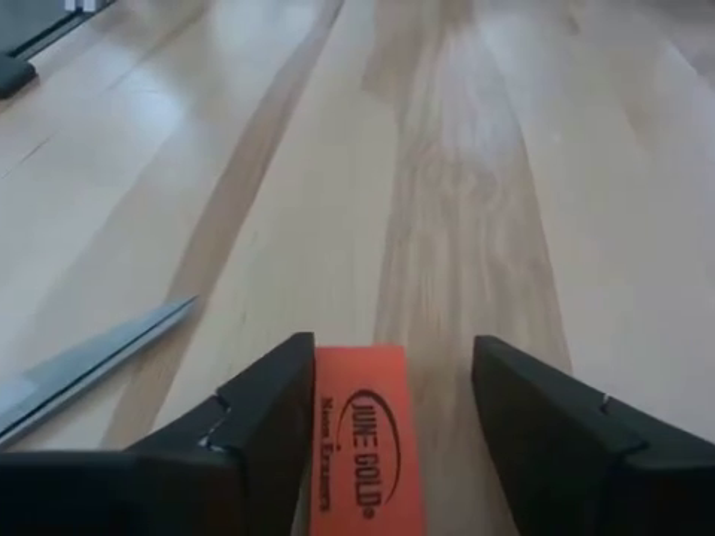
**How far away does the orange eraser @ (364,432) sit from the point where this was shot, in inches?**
approx. 3.7 inches

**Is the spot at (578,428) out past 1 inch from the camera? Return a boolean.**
true

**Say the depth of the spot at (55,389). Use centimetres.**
approx. 11.7 centimetres

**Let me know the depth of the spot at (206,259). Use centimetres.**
approx. 14.9 centimetres

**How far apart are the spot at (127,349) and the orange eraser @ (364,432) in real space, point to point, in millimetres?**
approx. 69 millimetres

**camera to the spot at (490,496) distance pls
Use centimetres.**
approx. 9.3 centimetres

